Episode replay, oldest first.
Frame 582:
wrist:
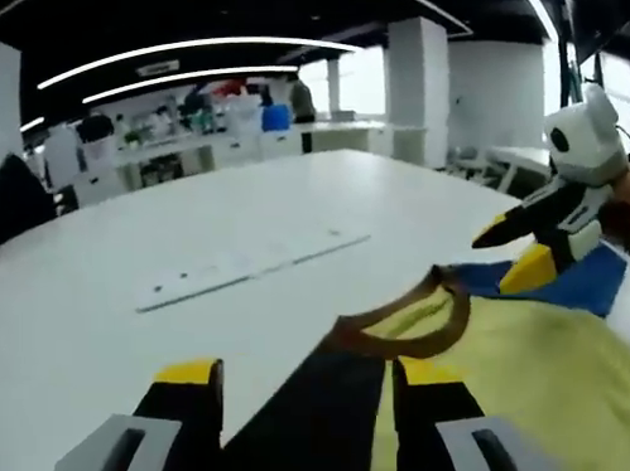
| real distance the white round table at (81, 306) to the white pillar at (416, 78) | 4.2 metres |
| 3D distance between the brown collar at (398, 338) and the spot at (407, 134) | 3.8 metres |
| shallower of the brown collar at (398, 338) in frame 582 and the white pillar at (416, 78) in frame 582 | The brown collar |
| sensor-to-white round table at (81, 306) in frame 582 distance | 0.2 metres |
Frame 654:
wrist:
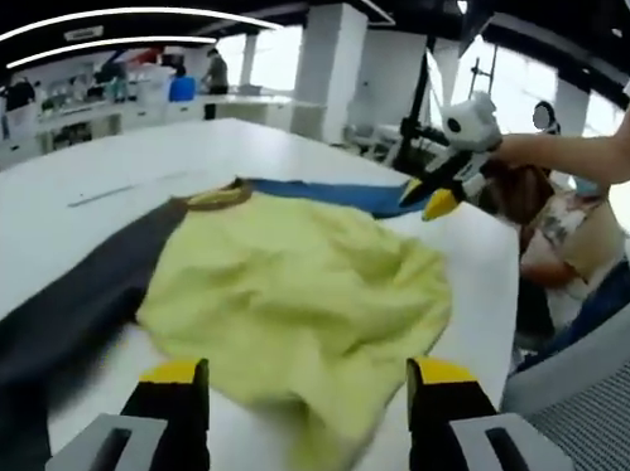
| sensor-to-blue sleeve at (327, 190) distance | 0.5 metres |
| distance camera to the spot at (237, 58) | 4.9 metres |
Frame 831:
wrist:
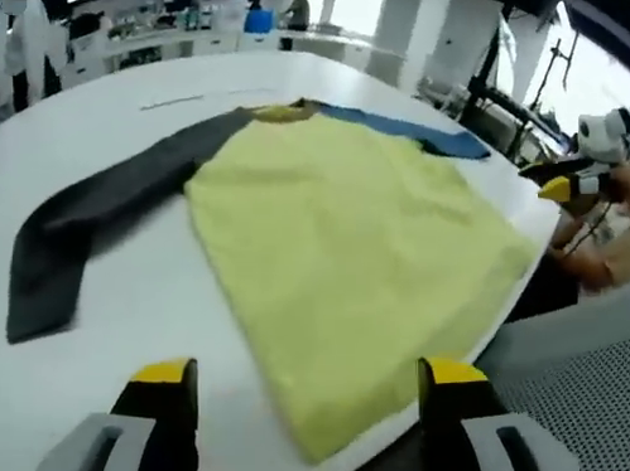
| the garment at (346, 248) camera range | 0.2 metres |
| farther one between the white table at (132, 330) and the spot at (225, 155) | The spot at (225, 155) |
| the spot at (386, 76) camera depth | 3.3 metres |
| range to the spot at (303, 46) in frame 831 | 2.8 metres |
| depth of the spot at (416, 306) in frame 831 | 0.2 metres |
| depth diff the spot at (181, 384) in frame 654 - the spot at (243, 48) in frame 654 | -4.7 metres |
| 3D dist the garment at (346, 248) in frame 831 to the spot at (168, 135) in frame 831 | 0.3 metres |
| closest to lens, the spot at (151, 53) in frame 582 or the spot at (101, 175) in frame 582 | The spot at (101, 175) in frame 582 |
